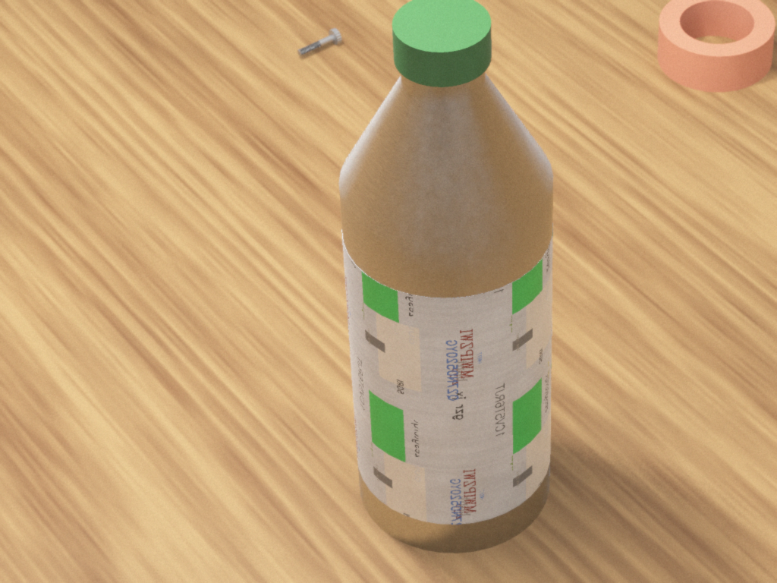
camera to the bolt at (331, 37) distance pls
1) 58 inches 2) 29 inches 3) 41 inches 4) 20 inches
3)
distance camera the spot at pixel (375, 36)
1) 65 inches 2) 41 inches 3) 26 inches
2)
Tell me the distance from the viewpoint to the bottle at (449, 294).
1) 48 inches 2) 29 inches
2)
